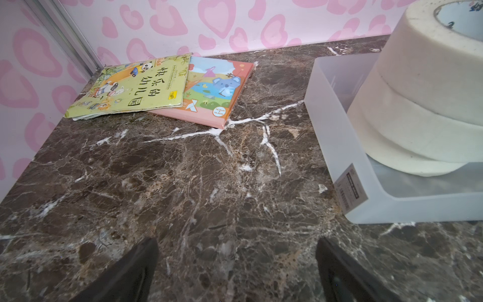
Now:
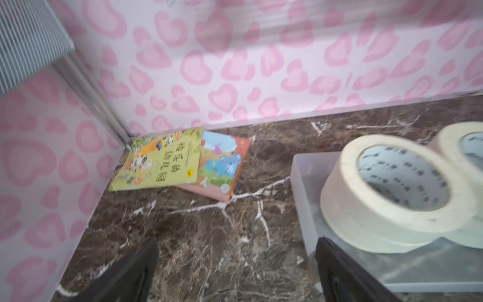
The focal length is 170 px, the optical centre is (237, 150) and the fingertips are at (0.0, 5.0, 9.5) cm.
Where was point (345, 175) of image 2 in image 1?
[418, 29]
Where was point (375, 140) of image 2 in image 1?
out of view
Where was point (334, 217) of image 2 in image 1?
[377, 123]
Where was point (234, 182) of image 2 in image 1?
[231, 106]
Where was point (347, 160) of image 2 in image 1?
[417, 15]
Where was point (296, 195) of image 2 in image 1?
[315, 113]
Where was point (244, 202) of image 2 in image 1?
[244, 128]
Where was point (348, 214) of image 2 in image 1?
[411, 100]
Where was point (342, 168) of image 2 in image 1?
[412, 23]
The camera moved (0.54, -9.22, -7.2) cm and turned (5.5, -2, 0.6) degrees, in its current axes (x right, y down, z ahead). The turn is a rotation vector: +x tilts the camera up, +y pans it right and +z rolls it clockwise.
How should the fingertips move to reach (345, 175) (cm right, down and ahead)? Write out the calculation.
In image 1: (418, 29)
Lens distortion: small
With the camera's turn undone = (418, 29) rotated by (-5.5, 2, -0.6) degrees = (418, 46)
Shift in y = 46 - 175 = -129 px
Pixels from centre = 46 - 150 = -104 px
Depth = (focal length × move down - pixels from centre × move ahead) / shift = (170 × (-9.22) - (-104) × (-7.2)) / (-129) = (-1567.4 - 748.8) / (-129) = -2316.2 / (-129) = 18.0 cm
Right of the camera = (x - centre x) × depth / focal length = (345 - 237) × 18.0 / 170 = 11.4 cm
Down from the camera = (y - centre y) × depth / focal length = (175 - 150) × 18.0 / 170 = 2.6 cm
From the fingertips = (right, down, depth) - fingertips = (11.4, 2.6, 18.0) - (0.0, 5.0, 9.5) = (11.4, -2.4, 8.5) cm
Is that point where the fingertips would close? no
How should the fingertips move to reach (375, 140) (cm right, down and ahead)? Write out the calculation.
In image 1: out of view, so can't triangulate
Depth ≈ 21.3 cm
Right of the camera ≈ 17.5 cm
Down from the camera ≈ -1.2 cm
From the fingertips = (right, down, depth) - fingertips = (17.5, -1.2, 21.3) - (0.0, 5.0, 9.5) = (17.5, -6.2, 11.8) cm
Is that point where the fingertips would close? no
